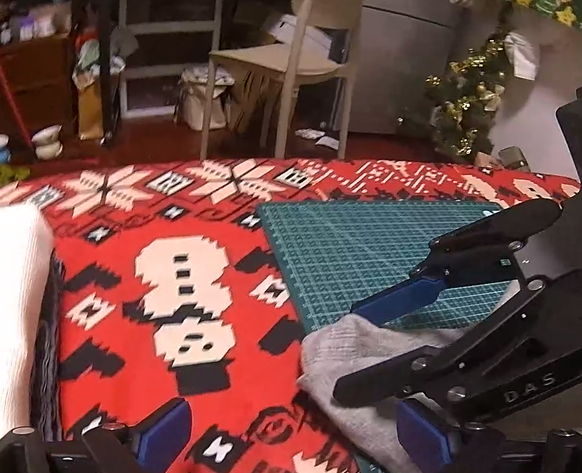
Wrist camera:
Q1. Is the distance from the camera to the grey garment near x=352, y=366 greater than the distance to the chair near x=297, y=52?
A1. No

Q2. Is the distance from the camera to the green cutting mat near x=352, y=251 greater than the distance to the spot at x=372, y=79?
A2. No

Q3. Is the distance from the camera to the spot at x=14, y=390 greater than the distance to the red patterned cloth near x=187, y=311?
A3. No

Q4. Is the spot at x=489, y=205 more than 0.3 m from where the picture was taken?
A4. Yes

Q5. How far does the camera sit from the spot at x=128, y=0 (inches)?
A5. Around 58.5 in

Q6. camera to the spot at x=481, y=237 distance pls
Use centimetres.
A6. Around 21.5 cm

